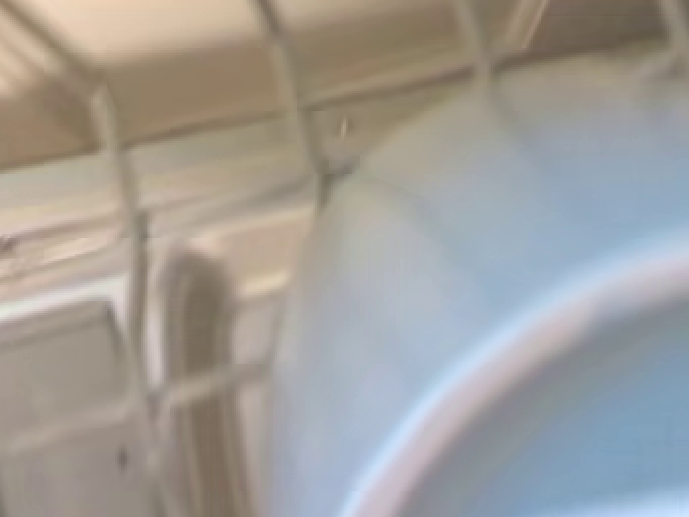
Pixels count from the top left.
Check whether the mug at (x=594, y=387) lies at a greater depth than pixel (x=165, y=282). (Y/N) N
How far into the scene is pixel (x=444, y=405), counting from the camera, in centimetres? about 8.7 cm
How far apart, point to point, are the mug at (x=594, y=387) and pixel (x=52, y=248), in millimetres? about 361 mm
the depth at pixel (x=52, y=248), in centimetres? about 42.6 cm
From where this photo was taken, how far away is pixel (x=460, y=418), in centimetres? about 8.7 cm
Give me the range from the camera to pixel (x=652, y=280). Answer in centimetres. about 8.5 cm
